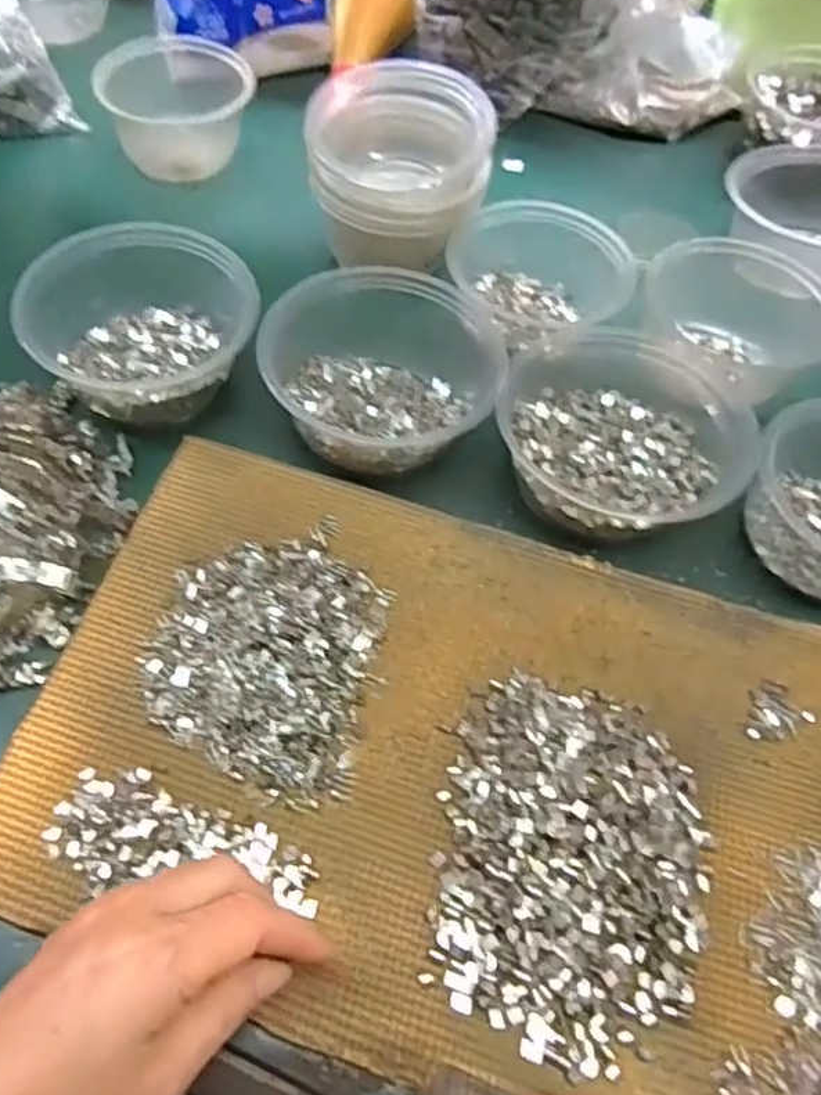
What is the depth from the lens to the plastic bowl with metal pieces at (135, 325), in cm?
48.1
